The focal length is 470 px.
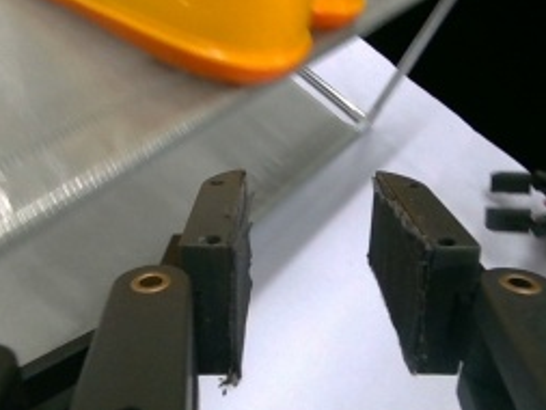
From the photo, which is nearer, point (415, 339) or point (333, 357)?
point (415, 339)

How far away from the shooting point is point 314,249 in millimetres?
398

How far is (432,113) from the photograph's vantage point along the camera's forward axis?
22.42 inches

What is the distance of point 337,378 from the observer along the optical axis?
337mm

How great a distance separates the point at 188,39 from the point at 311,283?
0.791 ft

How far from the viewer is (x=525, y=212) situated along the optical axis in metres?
0.44

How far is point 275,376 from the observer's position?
32.4 centimetres

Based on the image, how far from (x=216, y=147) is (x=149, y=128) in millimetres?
254

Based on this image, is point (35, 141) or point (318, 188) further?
point (318, 188)

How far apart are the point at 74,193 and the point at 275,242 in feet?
0.82

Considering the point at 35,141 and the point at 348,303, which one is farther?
the point at 348,303

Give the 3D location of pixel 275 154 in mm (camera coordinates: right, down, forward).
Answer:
(2, -48, 445)

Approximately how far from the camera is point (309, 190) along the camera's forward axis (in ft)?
1.42

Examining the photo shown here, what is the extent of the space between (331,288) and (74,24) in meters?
0.27

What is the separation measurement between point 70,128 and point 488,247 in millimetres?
421

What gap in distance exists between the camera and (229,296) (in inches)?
3.14

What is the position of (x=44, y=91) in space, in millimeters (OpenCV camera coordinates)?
(-83, -41, 172)

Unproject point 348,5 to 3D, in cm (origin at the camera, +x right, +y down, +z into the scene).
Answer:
(3.6, -9.6, 22.7)

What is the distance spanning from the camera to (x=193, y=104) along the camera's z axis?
0.19 meters

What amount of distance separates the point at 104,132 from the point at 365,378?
0.27m

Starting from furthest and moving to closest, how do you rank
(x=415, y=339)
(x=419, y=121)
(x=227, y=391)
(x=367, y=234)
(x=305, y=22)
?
(x=419, y=121), (x=367, y=234), (x=227, y=391), (x=305, y=22), (x=415, y=339)

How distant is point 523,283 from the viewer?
0.240 feet

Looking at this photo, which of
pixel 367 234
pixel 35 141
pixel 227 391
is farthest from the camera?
pixel 367 234
